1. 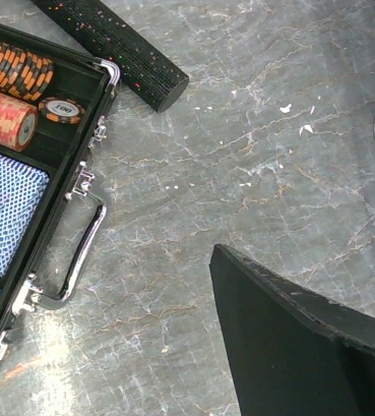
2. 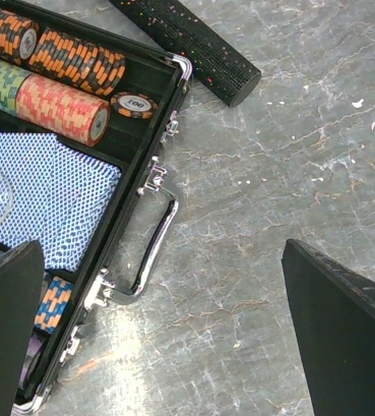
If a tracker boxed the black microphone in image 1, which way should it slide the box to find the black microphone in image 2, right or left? right
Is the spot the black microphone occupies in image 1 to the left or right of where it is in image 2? left
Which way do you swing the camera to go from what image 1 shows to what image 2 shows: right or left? left
